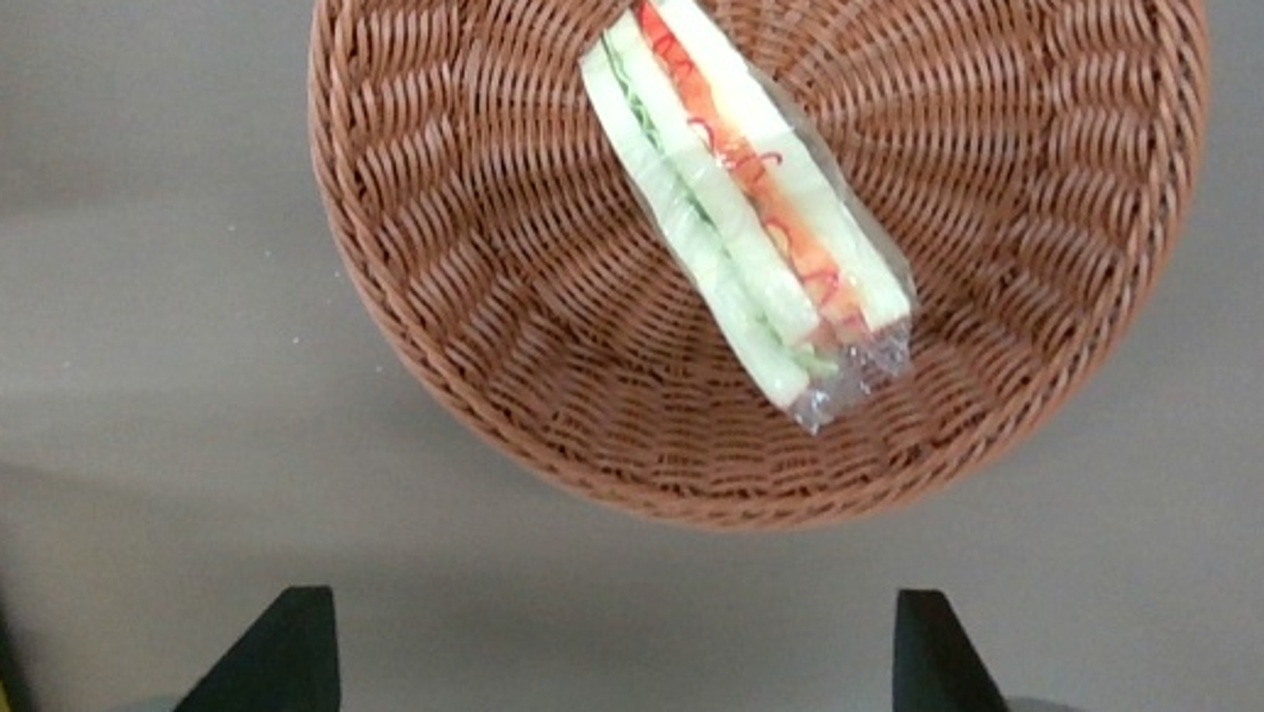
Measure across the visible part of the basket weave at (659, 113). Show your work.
True span: about 28.9 cm
Edge pixels: (311, 113), (1204, 113)
Span in pixels = 1204 - 311 = 893 px
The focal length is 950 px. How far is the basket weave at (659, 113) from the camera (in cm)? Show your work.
Depth = focal length * true span / span in pixels = 950 * 28.9 / 893 = 30.7 cm
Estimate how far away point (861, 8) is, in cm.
33.3
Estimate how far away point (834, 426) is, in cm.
36.9
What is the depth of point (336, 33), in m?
0.302
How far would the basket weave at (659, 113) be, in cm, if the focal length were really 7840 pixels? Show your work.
Depth = focal length * true span / span in pixels = 7840 * 28.9 / 893 = 253.7 cm
